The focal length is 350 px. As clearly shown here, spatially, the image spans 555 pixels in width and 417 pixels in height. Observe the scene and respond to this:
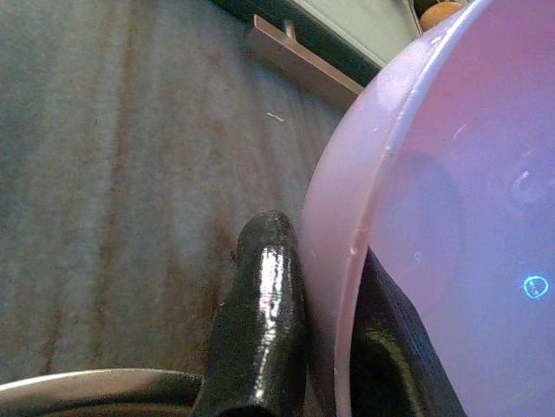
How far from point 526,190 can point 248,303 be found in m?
0.127

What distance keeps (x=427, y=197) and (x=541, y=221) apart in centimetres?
5.2

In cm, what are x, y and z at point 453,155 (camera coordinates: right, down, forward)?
(6.4, -1.7, 12.6)

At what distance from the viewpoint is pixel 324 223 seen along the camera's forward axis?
0.066 meters

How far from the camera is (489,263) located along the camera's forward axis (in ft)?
0.468

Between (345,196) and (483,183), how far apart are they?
99 millimetres

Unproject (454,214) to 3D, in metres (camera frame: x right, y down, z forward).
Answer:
(0.068, 0.004, 0.134)

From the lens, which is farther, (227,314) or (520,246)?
(520,246)

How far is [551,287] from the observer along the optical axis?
0.468 feet

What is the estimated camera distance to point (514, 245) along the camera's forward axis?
0.143m

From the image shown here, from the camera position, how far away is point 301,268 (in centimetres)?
7.1

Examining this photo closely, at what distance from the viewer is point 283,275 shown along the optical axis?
6.6cm

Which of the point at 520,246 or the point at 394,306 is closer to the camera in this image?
the point at 394,306

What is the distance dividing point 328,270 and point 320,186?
0.019 meters

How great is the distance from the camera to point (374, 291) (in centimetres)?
6.3

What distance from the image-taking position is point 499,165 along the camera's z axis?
131 millimetres

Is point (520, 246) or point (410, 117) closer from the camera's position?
point (410, 117)

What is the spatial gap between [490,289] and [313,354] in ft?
0.368

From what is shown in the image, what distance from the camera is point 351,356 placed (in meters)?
0.060

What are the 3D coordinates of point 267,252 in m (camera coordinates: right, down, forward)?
(-0.002, 0.010, 0.072)
